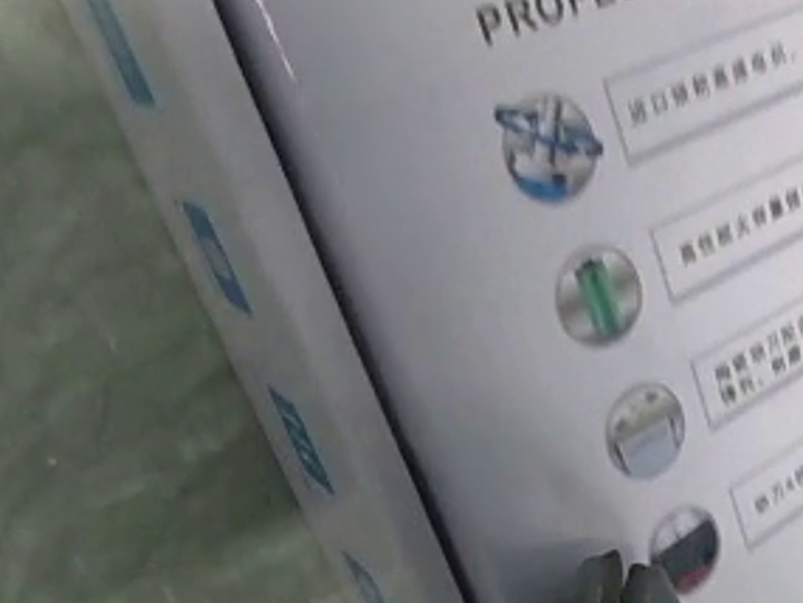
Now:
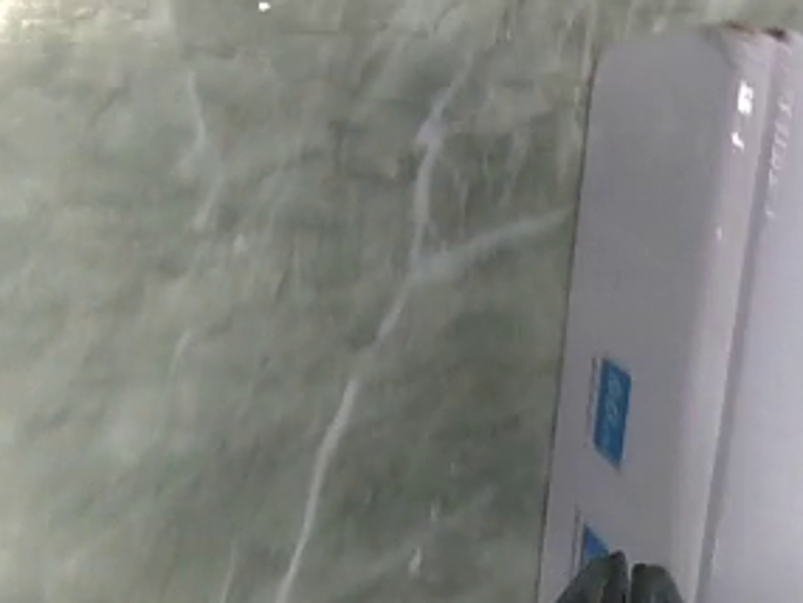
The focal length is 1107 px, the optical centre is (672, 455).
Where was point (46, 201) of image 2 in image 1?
out of view
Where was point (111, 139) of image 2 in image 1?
out of view
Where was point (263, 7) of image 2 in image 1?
out of view
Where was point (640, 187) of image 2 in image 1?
out of view
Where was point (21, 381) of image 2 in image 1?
out of view
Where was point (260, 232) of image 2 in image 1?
out of view
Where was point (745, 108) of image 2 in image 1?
out of view
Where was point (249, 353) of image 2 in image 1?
out of view
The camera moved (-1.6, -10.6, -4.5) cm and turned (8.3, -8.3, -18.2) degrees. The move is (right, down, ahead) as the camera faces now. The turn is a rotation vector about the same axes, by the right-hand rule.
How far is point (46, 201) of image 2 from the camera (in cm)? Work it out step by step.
Same point in image 1: out of view, so can't triangulate
Depth by eye: about 16.7 cm
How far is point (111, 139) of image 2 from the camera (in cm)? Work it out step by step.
Same point in image 1: out of view, so can't triangulate
Depth by eye: about 16.8 cm
